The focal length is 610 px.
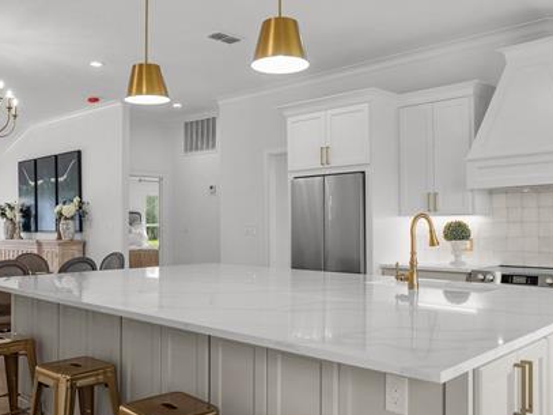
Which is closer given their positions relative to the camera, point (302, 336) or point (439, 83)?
point (302, 336)

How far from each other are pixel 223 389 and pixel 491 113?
3.34 metres

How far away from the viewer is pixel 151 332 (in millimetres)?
2739

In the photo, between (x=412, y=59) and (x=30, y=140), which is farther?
(x=30, y=140)

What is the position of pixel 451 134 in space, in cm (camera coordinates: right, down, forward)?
(143, -59, 511)

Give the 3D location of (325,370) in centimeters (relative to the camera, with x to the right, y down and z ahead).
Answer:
(16, 55, 200)

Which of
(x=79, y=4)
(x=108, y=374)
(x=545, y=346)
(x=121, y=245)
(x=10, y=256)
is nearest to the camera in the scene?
(x=545, y=346)

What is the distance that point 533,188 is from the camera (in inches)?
193

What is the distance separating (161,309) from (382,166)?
338cm

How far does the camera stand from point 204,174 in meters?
8.97

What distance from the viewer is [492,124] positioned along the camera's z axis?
474cm

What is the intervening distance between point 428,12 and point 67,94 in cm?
456

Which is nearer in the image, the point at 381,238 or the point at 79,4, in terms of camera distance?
the point at 79,4

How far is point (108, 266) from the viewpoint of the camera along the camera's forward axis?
654cm

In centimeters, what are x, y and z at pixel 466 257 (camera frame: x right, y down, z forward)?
(163, 45, 531)

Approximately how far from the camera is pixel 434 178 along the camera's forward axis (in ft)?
17.1

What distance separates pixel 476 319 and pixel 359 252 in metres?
3.16

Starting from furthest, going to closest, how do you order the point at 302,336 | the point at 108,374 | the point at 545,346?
the point at 108,374
the point at 545,346
the point at 302,336

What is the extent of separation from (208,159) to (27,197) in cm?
309

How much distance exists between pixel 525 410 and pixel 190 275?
223 cm

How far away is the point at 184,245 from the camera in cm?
923

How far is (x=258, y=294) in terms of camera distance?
2770 mm

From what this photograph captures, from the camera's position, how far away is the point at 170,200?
929cm
